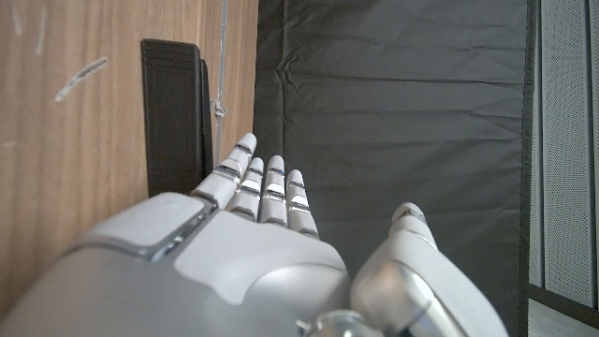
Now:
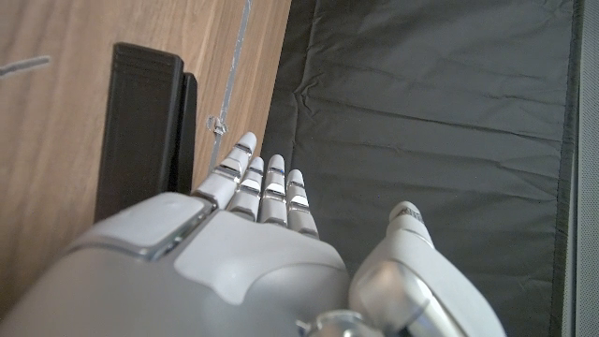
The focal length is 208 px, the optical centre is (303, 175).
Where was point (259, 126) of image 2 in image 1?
[248, 108]
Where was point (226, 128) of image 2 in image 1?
[224, 110]
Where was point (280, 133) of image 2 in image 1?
[268, 112]
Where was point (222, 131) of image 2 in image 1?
[222, 113]
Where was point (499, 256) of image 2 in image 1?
[476, 194]
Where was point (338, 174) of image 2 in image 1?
[328, 143]
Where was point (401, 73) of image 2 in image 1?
[377, 37]
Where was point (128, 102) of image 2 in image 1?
[160, 90]
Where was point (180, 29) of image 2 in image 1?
[180, 20]
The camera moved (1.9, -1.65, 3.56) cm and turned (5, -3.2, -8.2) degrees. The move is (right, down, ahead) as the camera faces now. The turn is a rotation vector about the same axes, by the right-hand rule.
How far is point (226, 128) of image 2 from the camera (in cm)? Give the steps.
Same point in image 1: (224, 110)
Lens distortion: small
Corrected for the turn = (224, 110) rotated by (-5, 3.2, 8.2) degrees = (247, 121)
Shift in x = 247 - 226 = 21 px
Pixels from centre = 247 - 303 = -56 px
Depth = (focal length · move right - pixels from centre · move ahead) / shift = (208 · 1.9 - (-56) · 3.56) / 21 = (395.2 - (-199.36)) / 21 = 594.56 / 21 = 28.3 cm
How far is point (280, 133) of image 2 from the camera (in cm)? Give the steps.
Same point in image 1: (268, 112)
Lens distortion: small
Corrected for the turn = (268, 112) rotated by (-5, 3.2, 8.2) degrees = (288, 128)
Shift in x = 288 - 280 = 8 px, too small to triangulate
Depth by eye ≈ 55.8 cm
